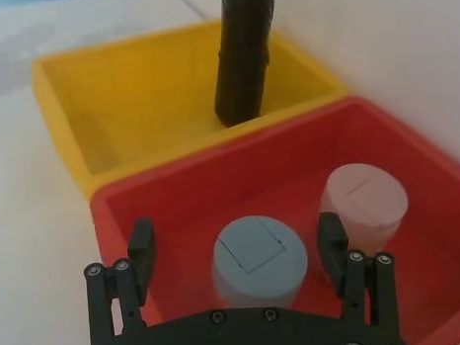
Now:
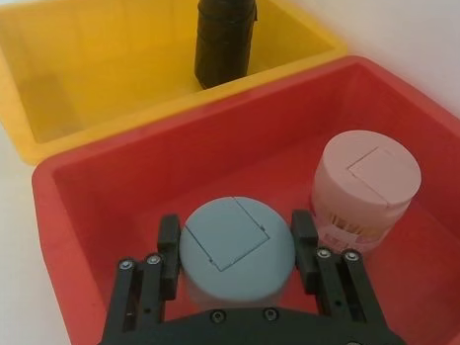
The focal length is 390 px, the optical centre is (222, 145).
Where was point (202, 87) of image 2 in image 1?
[222, 122]
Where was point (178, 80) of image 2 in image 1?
[200, 116]
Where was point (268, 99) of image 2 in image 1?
[280, 136]
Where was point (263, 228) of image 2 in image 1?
[280, 241]
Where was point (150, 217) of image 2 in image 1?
[181, 237]
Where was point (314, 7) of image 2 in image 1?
[319, 52]
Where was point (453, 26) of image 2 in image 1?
[436, 73]
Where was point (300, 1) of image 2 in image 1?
[307, 46]
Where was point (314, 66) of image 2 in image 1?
[319, 107]
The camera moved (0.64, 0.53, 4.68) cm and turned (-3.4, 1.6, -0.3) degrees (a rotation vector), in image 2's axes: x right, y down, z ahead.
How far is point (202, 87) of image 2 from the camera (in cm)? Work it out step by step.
Same point in image 1: (222, 122)
Lens distortion: small
Corrected for the turn = (222, 122) rotated by (3.4, -1.6, 0.3) degrees = (211, 99)
Shift in y = 99 - 87 = 12 px
Pixels from centre = 99 - 145 = -46 px
Depth = (focal length · move down - pixels from centre · move ahead) / shift = (390 · 0.53 - (-46) · 4.68) / 12 = (206.7 - (-215.28)) / 12 = 421.98 / 12 = 35.2 cm
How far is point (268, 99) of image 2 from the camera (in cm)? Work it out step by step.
Same point in image 1: (280, 136)
Lens distortion: small
Corrected for the turn = (280, 136) rotated by (3.4, -1.6, 0.3) degrees = (269, 113)
Shift in y = 113 - 99 = 14 px
Pixels from centre = 113 - 145 = -32 px
Depth = (focal length · move down - pixels from centre · move ahead) / shift = (390 · 0.53 - (-32) · 4.68) / 14 = (206.7 - (-149.76)) / 14 = 356.46 / 14 = 25.5 cm
